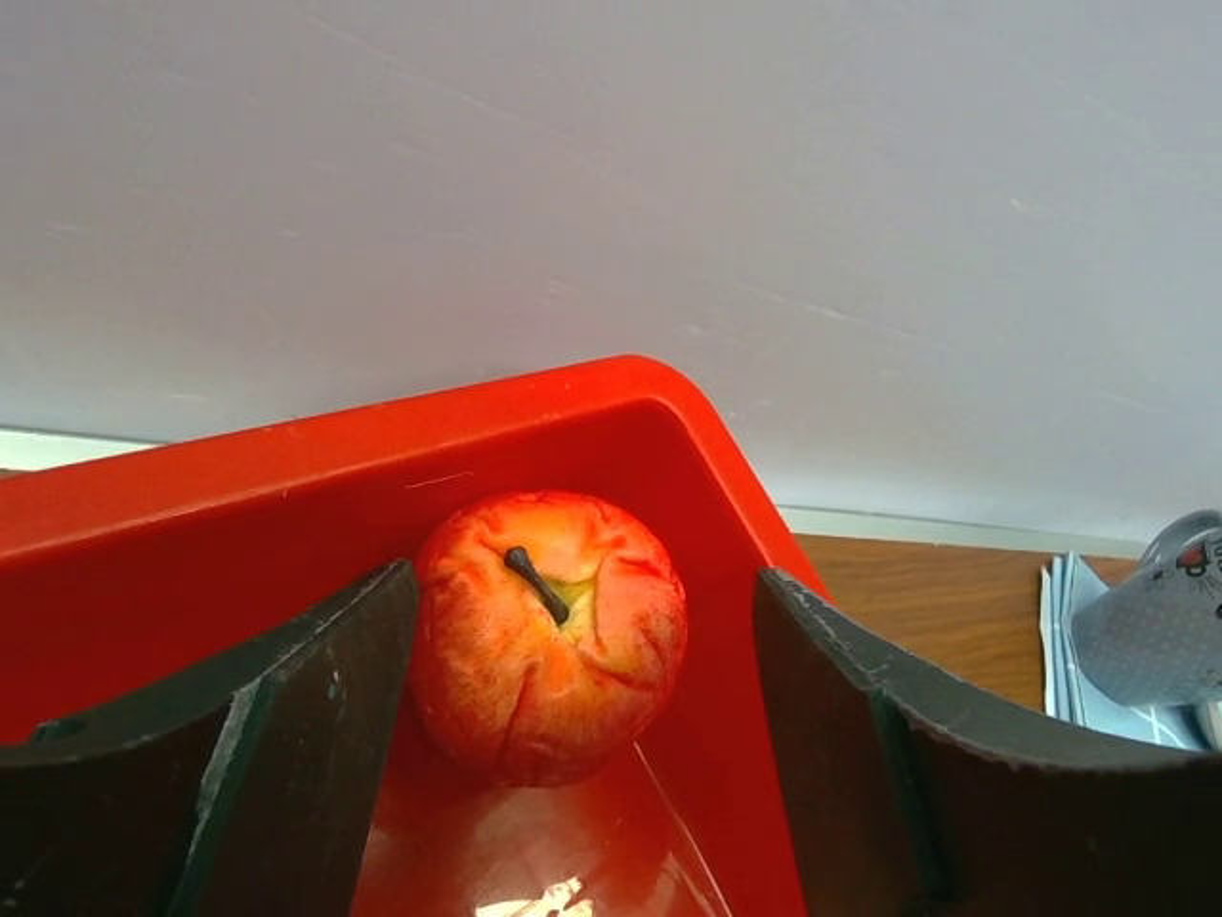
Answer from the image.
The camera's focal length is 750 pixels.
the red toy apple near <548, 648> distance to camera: 0.149m.
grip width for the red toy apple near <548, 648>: 0.056m.
